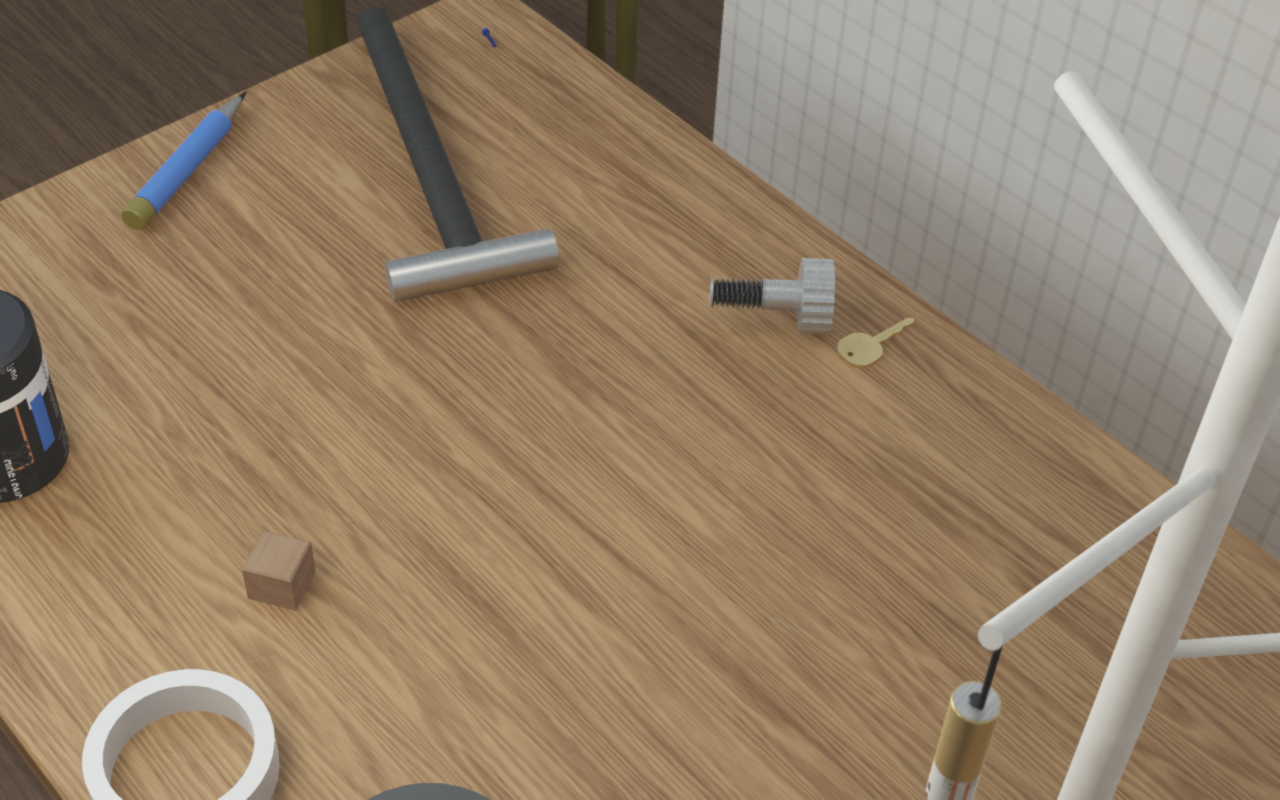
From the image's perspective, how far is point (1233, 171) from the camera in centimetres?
132.7

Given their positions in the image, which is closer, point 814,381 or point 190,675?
point 190,675

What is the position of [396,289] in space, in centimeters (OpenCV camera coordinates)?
(-15.5, -7.0, 118.3)

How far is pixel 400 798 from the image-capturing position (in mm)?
899

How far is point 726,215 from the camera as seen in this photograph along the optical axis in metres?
1.268

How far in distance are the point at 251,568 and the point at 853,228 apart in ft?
2.753

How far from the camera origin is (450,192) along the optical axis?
1.236 meters

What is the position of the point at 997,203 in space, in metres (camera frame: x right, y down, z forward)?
(0.296, -0.163, 1.536)

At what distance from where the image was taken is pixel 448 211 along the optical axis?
1224 mm

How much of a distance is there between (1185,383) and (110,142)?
5.679 feet

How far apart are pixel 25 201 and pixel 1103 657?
2.498ft

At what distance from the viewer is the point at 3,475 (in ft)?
3.463

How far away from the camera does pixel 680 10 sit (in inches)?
115.48

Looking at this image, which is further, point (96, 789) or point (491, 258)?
point (491, 258)

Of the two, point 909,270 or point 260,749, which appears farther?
point 909,270

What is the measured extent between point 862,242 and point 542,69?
0.443 meters

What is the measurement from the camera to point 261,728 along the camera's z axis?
3.120 feet
